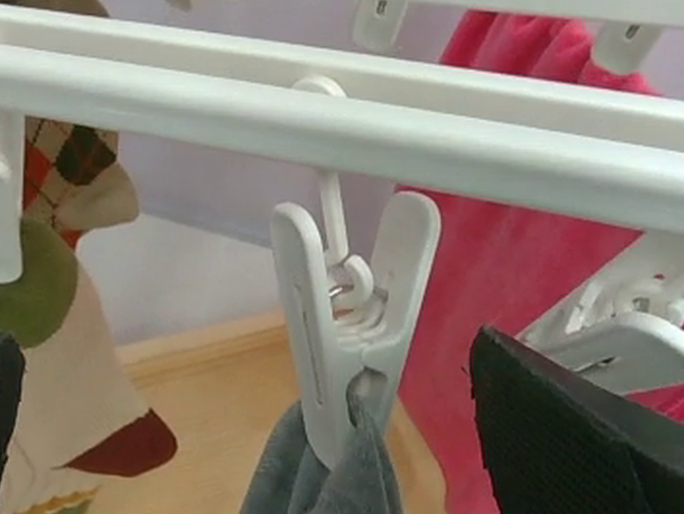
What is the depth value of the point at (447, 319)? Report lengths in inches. 21.0 in
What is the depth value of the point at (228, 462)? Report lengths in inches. 22.5 in
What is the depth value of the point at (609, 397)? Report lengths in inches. 4.4 in
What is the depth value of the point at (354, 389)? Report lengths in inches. 6.3 in
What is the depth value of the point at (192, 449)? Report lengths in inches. 22.4 in
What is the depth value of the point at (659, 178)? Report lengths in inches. 4.5 in
